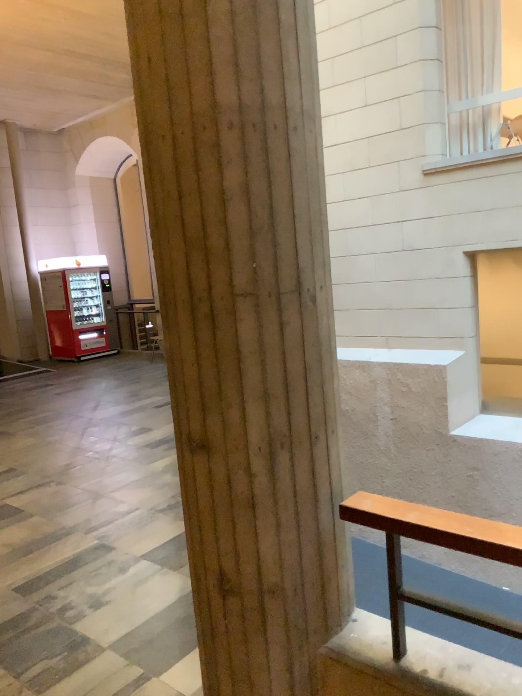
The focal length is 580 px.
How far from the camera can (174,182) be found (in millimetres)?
1554

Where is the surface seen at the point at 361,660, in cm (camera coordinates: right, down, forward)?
(29, 91, 164)

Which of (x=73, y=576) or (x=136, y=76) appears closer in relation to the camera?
(x=136, y=76)

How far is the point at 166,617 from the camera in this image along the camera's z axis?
269cm

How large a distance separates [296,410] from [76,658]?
5.51ft

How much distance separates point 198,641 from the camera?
183 cm

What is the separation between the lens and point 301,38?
158cm

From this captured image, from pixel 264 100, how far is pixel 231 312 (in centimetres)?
56

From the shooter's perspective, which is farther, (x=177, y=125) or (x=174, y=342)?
(x=174, y=342)

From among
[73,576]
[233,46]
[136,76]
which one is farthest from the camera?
[73,576]

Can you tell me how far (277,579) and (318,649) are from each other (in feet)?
0.90

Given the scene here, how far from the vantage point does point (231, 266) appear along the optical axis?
1534 millimetres

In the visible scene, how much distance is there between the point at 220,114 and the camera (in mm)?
1481

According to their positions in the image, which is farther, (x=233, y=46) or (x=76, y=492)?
(x=76, y=492)

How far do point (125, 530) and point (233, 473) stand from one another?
2.34m

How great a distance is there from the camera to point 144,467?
476 cm

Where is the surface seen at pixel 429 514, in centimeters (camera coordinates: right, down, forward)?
(44, 45, 150)

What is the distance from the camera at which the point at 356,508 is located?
5.33ft

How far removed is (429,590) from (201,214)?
124 centimetres

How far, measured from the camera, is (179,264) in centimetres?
159

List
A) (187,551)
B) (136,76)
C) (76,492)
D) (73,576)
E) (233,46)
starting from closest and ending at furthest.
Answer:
1. (233,46)
2. (136,76)
3. (187,551)
4. (73,576)
5. (76,492)

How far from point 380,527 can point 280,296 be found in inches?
27.2

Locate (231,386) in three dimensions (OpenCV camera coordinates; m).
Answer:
(-0.08, 0.13, 1.58)
